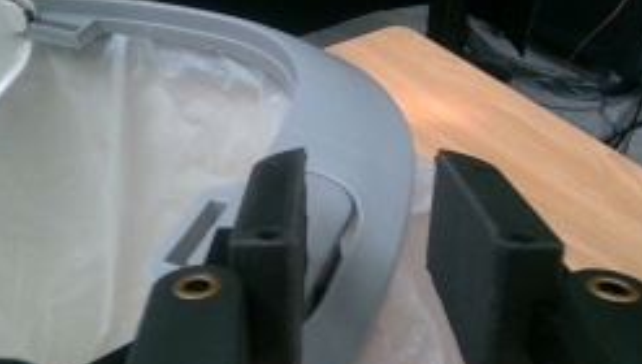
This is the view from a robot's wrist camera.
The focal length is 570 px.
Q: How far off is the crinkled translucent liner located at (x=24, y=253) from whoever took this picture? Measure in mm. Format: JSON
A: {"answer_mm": 264}
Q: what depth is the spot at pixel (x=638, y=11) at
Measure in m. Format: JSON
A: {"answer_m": 1.455}
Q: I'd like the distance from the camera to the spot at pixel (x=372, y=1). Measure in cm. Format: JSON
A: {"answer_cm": 160.2}
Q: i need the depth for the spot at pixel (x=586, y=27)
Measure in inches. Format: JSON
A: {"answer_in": 62.1}
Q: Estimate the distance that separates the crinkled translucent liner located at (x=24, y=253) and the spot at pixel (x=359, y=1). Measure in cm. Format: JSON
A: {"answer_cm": 144.3}
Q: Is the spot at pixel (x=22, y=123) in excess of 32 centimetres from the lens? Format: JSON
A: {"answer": false}
